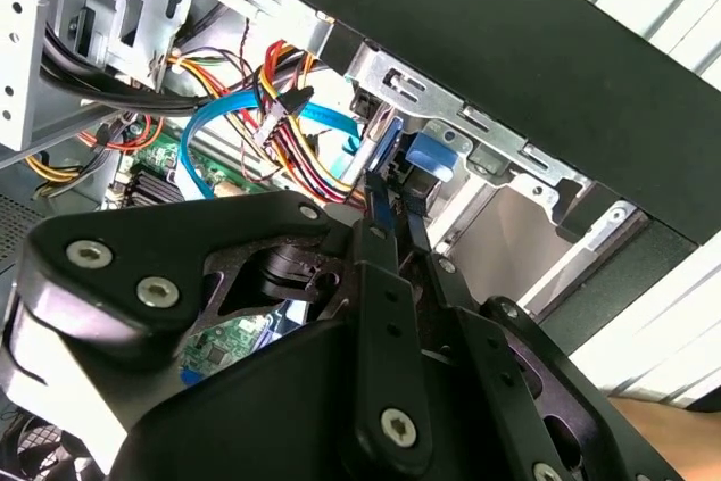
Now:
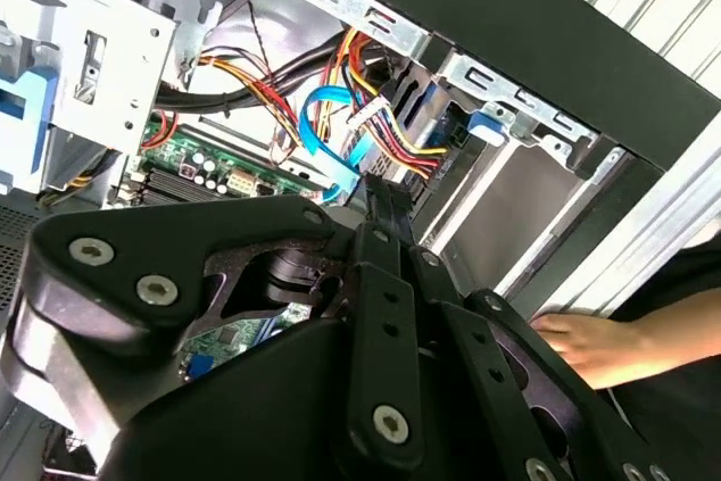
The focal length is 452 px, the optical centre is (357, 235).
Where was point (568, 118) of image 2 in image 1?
[541, 152]
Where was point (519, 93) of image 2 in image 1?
[464, 110]
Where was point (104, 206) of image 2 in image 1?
[102, 204]
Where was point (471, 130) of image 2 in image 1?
[409, 156]
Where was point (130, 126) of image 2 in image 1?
[8, 116]
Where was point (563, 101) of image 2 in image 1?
[526, 126]
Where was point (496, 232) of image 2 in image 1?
[490, 292]
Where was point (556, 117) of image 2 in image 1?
[524, 149]
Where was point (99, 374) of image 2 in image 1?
on the gripper
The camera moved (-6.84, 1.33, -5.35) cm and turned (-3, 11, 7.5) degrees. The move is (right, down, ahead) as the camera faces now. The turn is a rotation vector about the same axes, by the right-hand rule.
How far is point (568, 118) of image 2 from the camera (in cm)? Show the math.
Same point in image 1: (541, 152)
Lens distortion: small
Without the rotation = (541, 152) rotated by (3, -11, -7.5) degrees = (435, 116)
Disparity in x = 435 − 568 = -133 px
Pixels from centre = 435 − 357 = 78 px
Depth = (focal length × move right − pixels from centre × move ahead) / disparity = (452 × (-6.84) − 78 × (-5.35)) / (-133) = (-3091.68 − (-417.3)) / (-133) = -2674.38 / (-133) = 20.1 cm
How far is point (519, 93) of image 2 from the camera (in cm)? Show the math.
Same point in image 1: (464, 110)
Lens distortion: small
Without the rotation = (464, 110) rotated by (3, -11, -7.5) degrees = (358, 80)
Disparity in x = 358 − 519 = -161 px
Pixels from centre = 358 − 357 = 1 px
Depth = (focal length × move right − pixels from centre × move ahead) / disparity = (452 × (-6.84) − 1 × (-5.35)) / (-161) = (-3091.68 − (-5.35)) / (-161) = -3086.33 / (-161) = 19.2 cm
